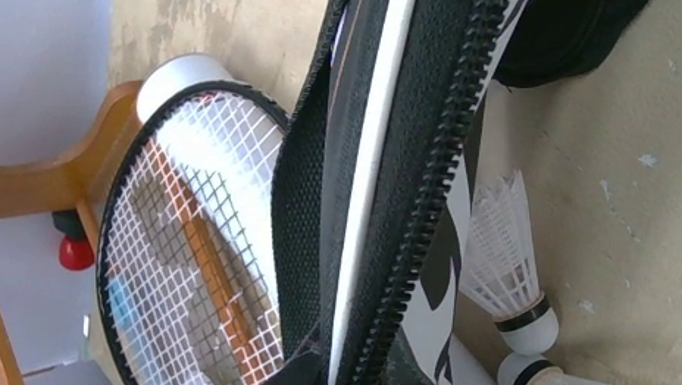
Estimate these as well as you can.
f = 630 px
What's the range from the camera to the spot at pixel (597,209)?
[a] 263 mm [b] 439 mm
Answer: a
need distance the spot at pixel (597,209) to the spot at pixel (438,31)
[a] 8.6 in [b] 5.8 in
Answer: a
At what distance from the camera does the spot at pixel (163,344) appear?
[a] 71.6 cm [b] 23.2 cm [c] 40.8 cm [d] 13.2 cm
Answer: c
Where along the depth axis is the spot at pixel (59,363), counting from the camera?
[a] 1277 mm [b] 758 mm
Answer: b
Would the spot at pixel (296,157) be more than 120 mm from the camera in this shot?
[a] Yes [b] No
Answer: a
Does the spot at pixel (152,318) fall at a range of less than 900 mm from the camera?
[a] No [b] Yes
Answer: b
